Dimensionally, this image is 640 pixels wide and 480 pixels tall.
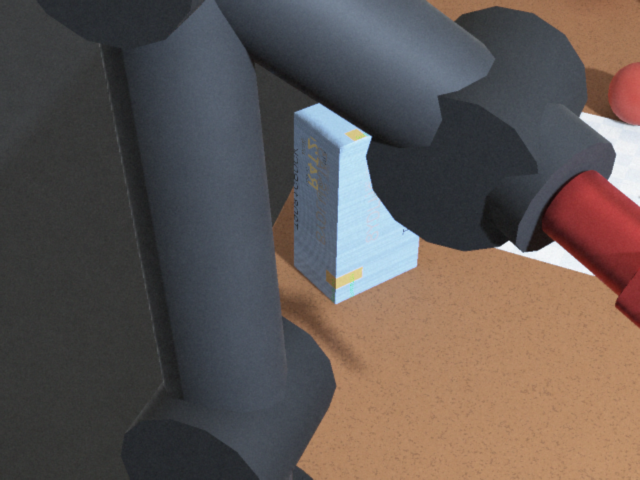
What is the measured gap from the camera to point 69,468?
1.893 metres

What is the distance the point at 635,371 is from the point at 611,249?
16.17 inches

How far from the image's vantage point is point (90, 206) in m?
2.413

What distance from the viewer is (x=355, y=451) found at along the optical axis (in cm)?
95.7

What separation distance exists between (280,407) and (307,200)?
331 mm

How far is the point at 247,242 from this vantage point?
67.8 cm

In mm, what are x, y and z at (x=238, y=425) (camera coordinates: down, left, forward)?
(111, 49, 737)

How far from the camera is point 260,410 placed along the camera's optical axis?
2.461 ft

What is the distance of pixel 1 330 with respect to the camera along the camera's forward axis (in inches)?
83.98

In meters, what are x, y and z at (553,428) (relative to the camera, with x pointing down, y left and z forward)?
(0.150, -0.186, 0.979)

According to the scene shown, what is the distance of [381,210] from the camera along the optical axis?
1.059 metres

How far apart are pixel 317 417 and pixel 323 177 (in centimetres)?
28.1

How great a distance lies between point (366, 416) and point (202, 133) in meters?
0.423

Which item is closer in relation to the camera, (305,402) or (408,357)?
(305,402)

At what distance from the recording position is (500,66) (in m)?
0.679

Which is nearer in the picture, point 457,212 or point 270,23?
point 270,23

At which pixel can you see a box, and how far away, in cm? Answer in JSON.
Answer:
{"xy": [342, 210], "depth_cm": 102.8}
